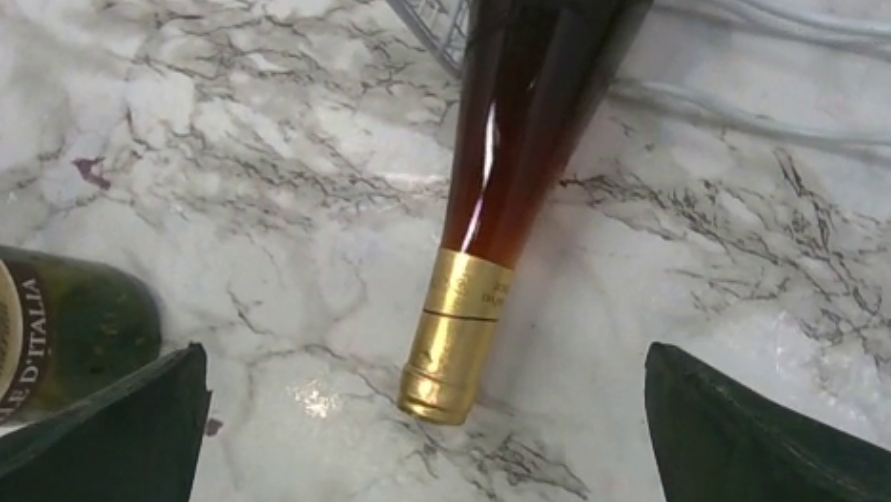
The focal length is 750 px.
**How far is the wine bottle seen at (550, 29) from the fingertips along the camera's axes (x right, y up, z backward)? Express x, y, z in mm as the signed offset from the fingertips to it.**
(39, 101, -106)

